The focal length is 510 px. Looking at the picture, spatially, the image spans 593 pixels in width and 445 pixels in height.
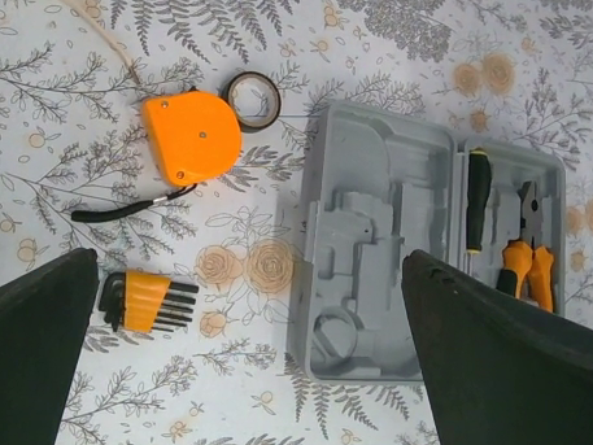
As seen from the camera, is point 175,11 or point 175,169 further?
point 175,11

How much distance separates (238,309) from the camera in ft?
1.143

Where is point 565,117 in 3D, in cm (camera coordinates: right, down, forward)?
(26.5, -10.5, 51.2)

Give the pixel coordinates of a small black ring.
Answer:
[254,99]

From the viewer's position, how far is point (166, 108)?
312mm

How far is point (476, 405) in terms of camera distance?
105 mm

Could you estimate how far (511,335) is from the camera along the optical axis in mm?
91

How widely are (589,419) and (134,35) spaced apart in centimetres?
33.1

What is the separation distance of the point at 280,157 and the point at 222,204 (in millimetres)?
57

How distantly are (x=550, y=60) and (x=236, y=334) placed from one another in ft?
1.343

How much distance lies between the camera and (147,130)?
0.324 meters

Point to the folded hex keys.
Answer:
[151,302]

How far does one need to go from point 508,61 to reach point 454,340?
437mm

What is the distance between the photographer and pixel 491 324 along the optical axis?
0.098 meters

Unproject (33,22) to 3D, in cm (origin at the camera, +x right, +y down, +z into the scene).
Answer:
(-16.5, -12.5, 29.7)

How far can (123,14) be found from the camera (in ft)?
1.059

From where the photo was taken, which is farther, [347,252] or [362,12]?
[362,12]

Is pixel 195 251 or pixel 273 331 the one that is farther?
pixel 273 331

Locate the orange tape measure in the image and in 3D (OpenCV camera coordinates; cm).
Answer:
[192,136], at (-6.7, -5.5, 31.9)

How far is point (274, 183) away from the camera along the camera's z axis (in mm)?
366
